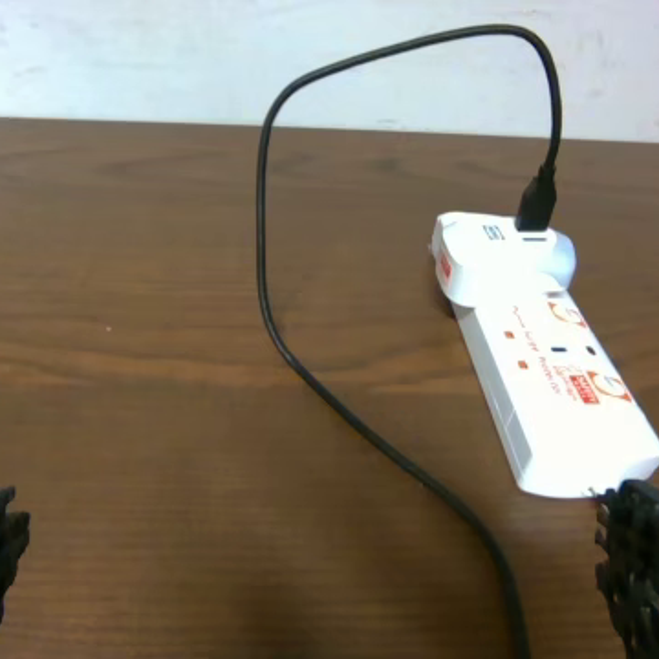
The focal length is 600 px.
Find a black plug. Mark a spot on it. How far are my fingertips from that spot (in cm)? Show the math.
Where the fingertips would meet: pixel (295, 544), depth ~ 9.5 cm
Black plug: pixel (535, 209), depth ~ 30.7 cm
Ahead = object depth - fingertip depth = 30.7 - 9.5 = 21.2 cm
Right of the fingertips ~ 12.4 cm
Down from the fingertips ~ -9.5 cm
Total distance = sqrt(ahead**2 + right**2 + down**2) = sqrt(21.2**2 + 12.4**2 + (-9.5)**2) = 26.3 cm
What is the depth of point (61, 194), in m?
0.451
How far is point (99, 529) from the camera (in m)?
0.232
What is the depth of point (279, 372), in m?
0.303
